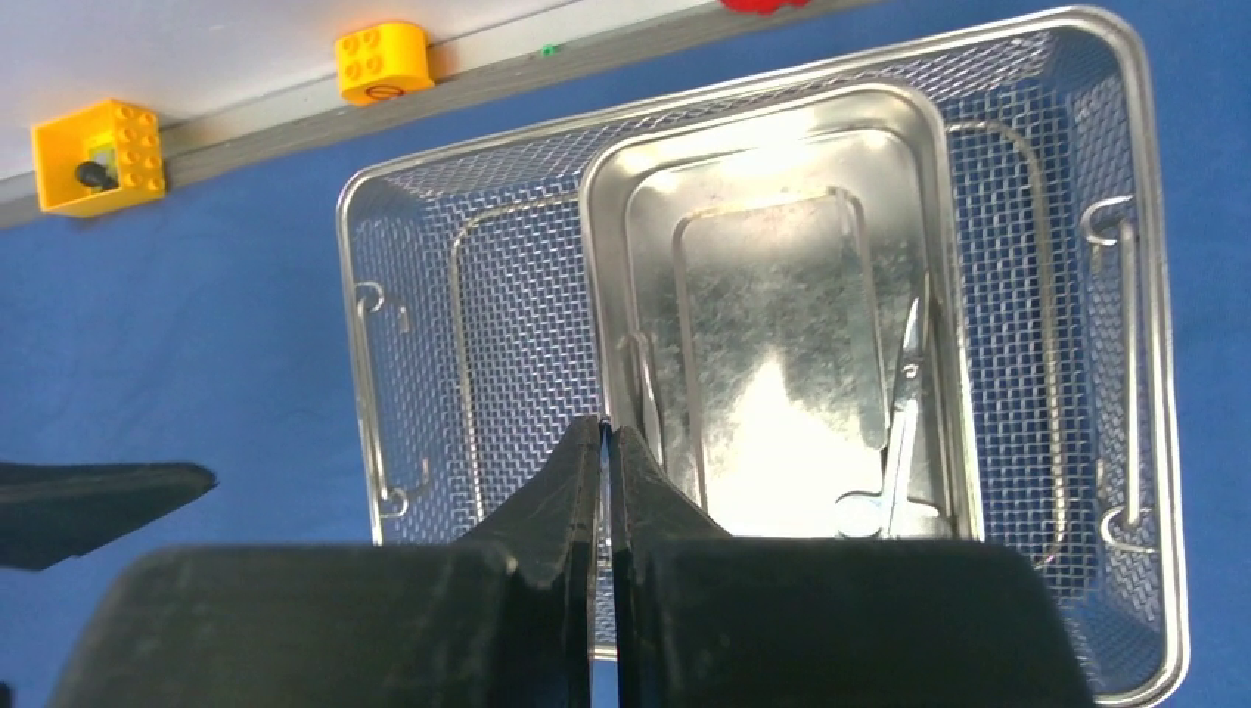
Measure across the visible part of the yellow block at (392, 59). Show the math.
Real span ≈ 5.6 cm
Endpoints: (339, 73), (426, 51)
Span in pixels = √((426 − 339)² + (73 − 51)²) = 90 px
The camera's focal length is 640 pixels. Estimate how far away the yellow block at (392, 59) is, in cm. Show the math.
Distance from the camera = focal length × real span / span in pixels = 640 × 5.6 / 90 = 39.8 cm
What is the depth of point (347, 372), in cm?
42.7
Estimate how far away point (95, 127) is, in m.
0.469
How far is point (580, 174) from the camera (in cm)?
35.1
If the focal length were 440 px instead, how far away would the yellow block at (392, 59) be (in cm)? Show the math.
Distance from the camera = focal length × real span / span in pixels = 440 × 5.6 / 90 = 27.4 cm
